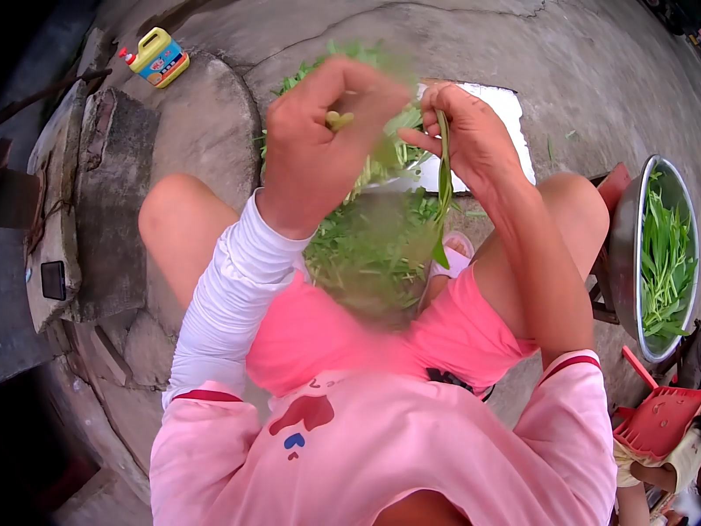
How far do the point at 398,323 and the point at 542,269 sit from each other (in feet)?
1.50

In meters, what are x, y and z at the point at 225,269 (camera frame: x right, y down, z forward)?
(-0.095, 0.005, 0.189)

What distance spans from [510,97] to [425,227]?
46.4 cm

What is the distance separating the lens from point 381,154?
0.48m

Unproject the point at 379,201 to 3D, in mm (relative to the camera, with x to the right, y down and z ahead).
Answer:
(66, -143, 609)

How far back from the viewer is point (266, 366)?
0.35 metres

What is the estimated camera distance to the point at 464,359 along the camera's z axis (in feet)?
1.14

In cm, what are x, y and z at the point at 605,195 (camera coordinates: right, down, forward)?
(46.5, -12.9, 31.3)

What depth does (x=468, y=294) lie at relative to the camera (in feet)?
1.09

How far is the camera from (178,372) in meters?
0.20

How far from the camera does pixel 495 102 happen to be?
0.55 meters

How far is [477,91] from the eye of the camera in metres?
0.55

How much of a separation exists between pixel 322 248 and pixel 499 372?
0.45 metres

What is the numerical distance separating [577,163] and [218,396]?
3.213 feet

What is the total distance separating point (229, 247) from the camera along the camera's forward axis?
197 mm

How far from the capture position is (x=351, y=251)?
1.965ft
